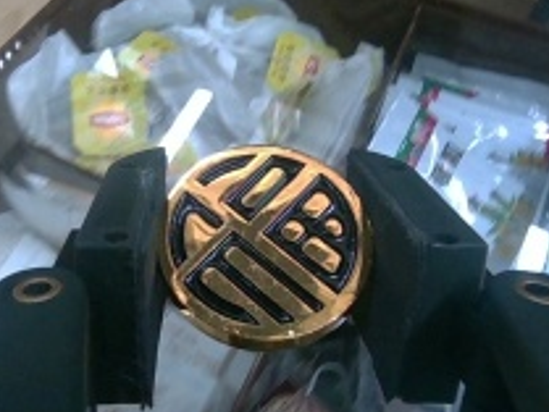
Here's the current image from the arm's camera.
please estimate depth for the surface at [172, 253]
around 0.093 m
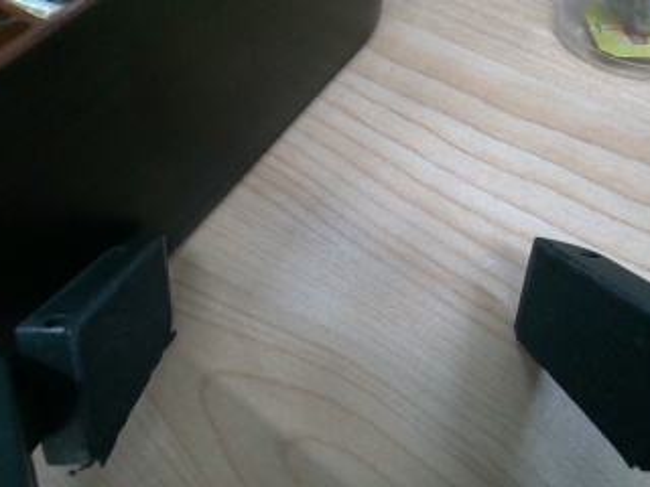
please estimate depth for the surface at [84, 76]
around 0.060 m
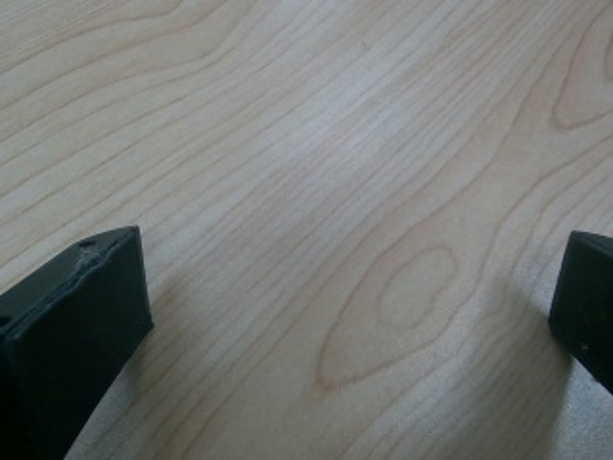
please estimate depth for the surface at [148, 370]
around 0.092 m
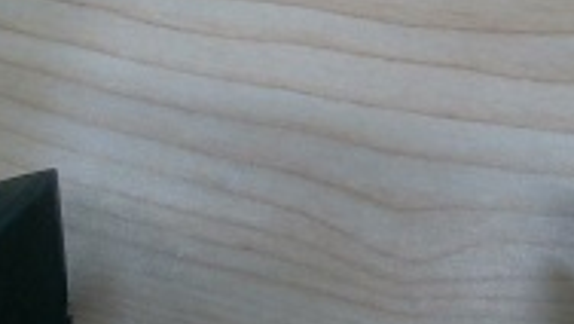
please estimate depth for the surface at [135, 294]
around 0.100 m
